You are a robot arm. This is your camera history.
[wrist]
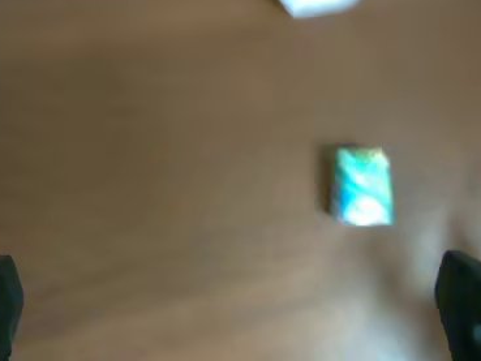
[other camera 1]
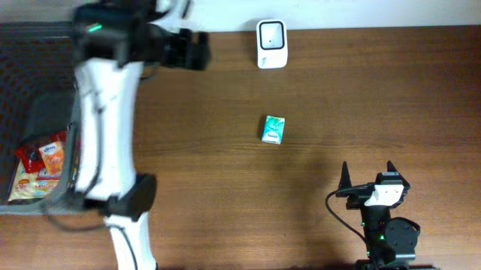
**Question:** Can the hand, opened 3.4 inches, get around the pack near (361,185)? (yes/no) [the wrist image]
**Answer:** Yes.

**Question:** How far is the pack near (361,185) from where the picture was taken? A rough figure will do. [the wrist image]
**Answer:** About 18 inches.

